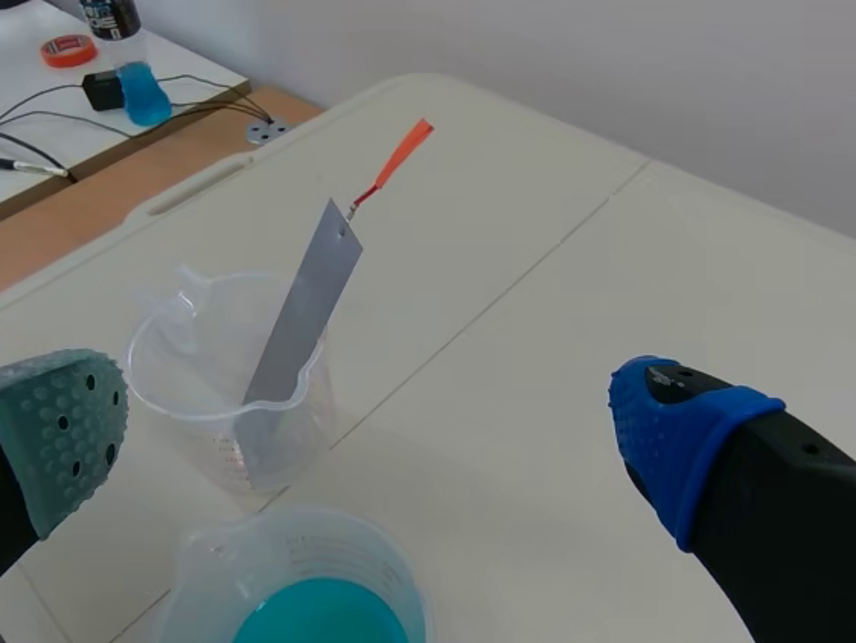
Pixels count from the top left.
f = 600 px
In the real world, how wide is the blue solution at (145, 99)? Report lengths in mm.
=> 59 millimeters
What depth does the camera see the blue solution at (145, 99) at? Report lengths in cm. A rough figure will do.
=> 95 centimeters
